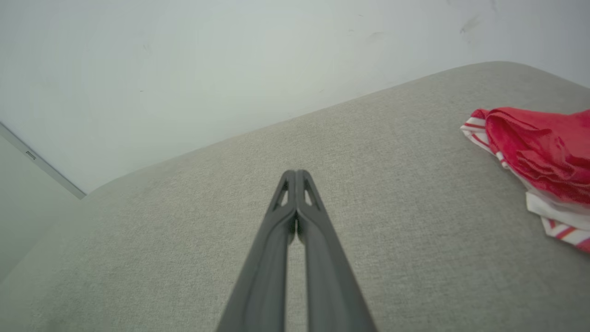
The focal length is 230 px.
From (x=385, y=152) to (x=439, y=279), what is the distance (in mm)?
152

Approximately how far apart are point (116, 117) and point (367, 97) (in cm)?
76.6

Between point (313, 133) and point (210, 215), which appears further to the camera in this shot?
point (313, 133)

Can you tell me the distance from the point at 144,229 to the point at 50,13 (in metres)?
0.674

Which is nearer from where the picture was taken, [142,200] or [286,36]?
[142,200]

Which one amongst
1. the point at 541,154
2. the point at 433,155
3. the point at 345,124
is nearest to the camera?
the point at 541,154

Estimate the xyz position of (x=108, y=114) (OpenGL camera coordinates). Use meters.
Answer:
(-0.595, 0.156, -0.706)

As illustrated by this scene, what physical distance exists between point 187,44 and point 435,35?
0.604m

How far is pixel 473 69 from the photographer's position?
0.380 m

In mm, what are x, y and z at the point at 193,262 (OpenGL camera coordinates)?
(-114, -114, -254)

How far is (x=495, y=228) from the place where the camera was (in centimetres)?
17.4

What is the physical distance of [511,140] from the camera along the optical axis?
7.95 inches

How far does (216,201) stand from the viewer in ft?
1.068

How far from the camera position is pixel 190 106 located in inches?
26.30

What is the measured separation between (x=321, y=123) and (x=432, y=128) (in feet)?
0.581

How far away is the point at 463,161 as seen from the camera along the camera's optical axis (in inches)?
9.06

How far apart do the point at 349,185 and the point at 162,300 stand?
238 mm

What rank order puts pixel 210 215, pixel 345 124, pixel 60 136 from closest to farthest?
1. pixel 210 215
2. pixel 345 124
3. pixel 60 136

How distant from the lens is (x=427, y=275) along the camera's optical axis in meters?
0.168

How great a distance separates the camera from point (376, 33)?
520mm

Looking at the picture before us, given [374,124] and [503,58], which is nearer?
[374,124]

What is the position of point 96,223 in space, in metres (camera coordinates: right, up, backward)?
(-0.377, -0.117, -0.418)

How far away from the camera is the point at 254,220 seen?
0.268 m
